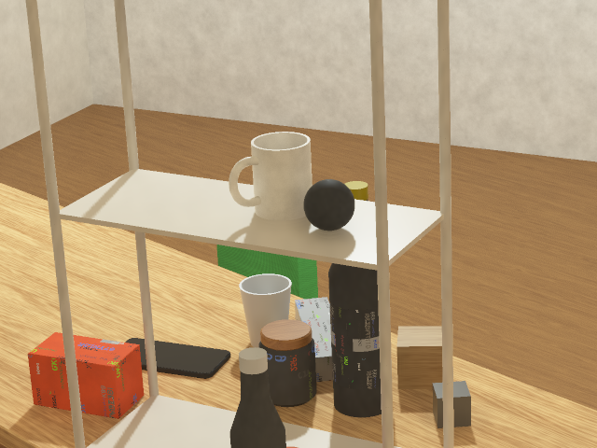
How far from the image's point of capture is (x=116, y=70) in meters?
6.155

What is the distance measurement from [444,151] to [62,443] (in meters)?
0.626

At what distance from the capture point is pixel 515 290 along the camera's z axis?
437.5 centimetres

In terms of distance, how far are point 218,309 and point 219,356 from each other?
175mm

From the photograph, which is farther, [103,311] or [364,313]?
[103,311]

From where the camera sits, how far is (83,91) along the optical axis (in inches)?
243.81

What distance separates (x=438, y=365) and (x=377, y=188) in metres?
0.516

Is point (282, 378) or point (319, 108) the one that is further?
point (319, 108)

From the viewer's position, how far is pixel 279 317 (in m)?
2.174

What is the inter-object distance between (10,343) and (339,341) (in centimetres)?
54.2

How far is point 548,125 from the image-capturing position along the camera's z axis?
5382mm

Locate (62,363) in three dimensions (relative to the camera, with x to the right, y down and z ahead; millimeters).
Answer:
(-306, 180, 2025)

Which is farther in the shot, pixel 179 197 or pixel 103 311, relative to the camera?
pixel 103 311

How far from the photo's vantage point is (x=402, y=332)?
208.0 cm

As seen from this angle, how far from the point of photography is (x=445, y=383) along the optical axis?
1.836 metres

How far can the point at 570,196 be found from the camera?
504.6 centimetres

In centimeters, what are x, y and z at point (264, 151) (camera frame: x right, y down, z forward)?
(-3.8, -8.0, 173.8)
